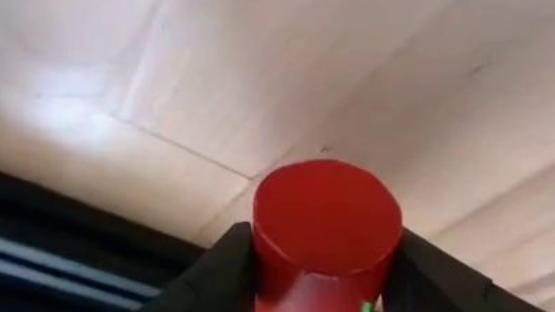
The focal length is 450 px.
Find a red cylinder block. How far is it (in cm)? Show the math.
Pixel: (325, 240)
Endpoints: (258, 278), (386, 278)
Size in the image = 386 - 258 = 128 px
Real size ≈ 2.5 cm
Distance from the camera = focal length * real size / size in the image = 450 * 2.5 / 128 = 8.8 cm
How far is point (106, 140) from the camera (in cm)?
12.1
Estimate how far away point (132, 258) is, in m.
0.143
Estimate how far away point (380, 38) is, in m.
0.095
